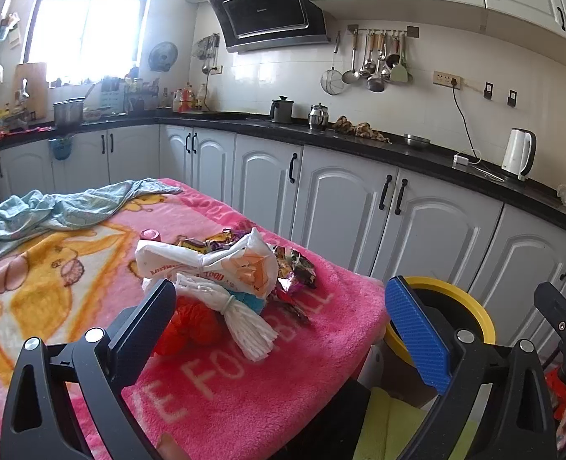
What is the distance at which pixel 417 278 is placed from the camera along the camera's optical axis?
1.744ft

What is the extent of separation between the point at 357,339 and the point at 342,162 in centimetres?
73.7

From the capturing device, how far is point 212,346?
0.273 meters

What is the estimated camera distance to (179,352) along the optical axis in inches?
10.02

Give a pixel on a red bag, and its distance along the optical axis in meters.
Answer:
[193, 326], 0.249 meters

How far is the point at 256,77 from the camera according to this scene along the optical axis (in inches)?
65.73

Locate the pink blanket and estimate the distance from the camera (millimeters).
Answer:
[236, 397], 217 millimeters

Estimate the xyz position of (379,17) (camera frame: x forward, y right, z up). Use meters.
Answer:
(0.987, 0.555, 1.172)

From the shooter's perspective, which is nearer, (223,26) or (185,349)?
(185,349)

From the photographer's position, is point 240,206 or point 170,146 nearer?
point 240,206

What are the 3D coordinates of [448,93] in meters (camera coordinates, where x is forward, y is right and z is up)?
(0.980, 0.866, 0.686)

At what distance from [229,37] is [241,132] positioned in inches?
44.04

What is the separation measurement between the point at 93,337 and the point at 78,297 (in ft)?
1.083

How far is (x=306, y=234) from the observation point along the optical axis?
1.117 metres

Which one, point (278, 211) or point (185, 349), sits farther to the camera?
point (278, 211)

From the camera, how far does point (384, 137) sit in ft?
3.887

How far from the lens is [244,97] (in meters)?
1.788

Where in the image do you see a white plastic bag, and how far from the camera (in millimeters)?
(210, 265), 289 millimeters

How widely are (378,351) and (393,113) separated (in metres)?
1.242

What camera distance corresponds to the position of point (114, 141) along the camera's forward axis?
138.3 centimetres
